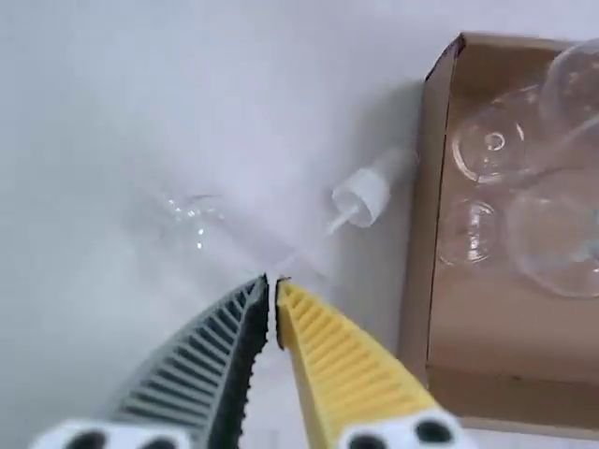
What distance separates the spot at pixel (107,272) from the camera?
22.3 centimetres
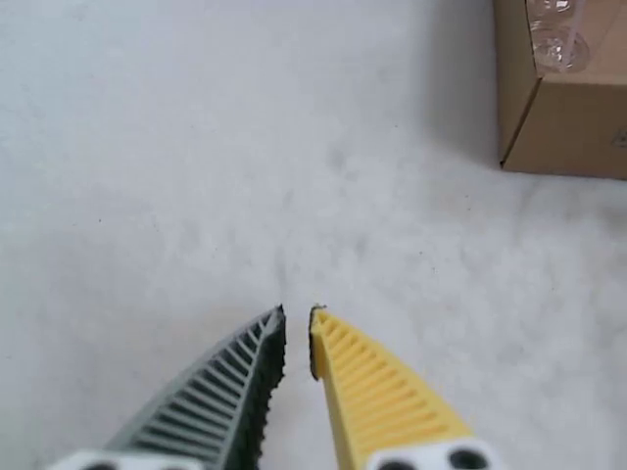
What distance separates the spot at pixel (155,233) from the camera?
20.5 centimetres
